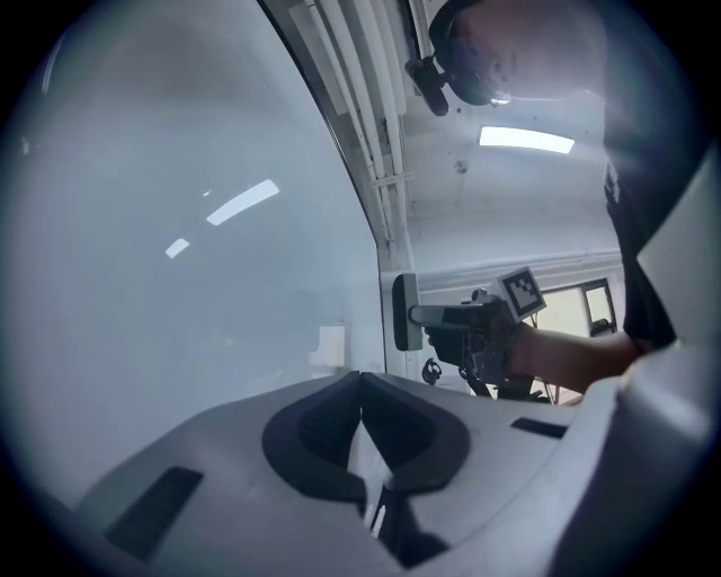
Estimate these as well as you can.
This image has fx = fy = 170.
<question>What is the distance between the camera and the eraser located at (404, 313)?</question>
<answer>0.228 meters</answer>
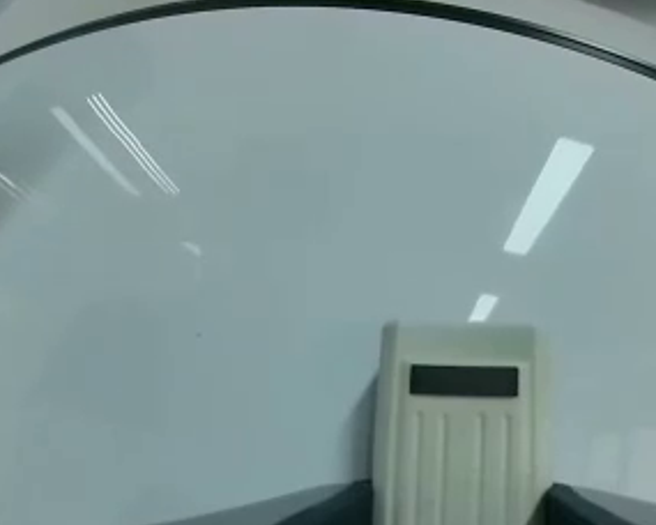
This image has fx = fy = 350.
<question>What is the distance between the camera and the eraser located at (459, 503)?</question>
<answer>0.084 meters</answer>
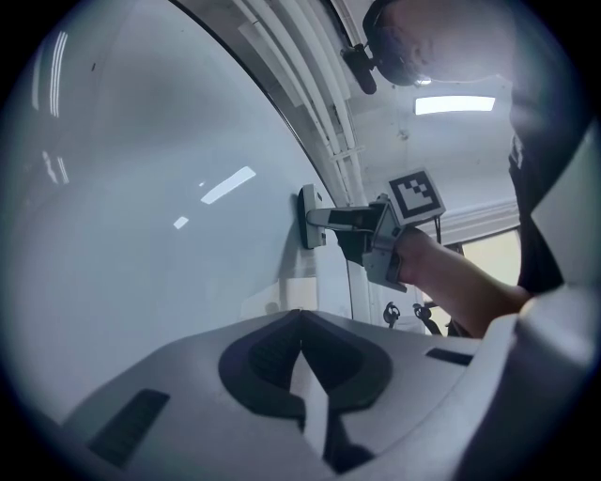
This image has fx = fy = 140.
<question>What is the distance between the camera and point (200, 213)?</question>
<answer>0.100 meters</answer>
